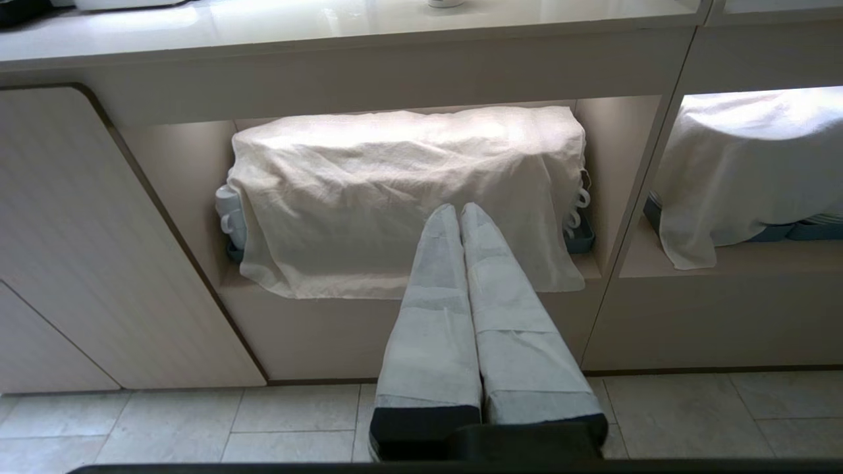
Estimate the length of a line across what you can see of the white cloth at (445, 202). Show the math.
True size: about 67.6 cm
Edges: (244, 211), (578, 197)
Size in the image = sqrt((578 - 244)^2 + (211 - 197)^2) = 334 px
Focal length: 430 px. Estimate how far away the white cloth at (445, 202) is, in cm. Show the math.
Depth = focal length * true size / size in the image = 430 * 67.6 / 334 = 87.0 cm
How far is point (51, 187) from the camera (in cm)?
69.0
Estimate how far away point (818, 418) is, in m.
1.033
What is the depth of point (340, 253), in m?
0.907
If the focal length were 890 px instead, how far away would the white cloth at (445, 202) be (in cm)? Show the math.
Depth = focal length * true size / size in the image = 890 * 67.6 / 334 = 180.1 cm
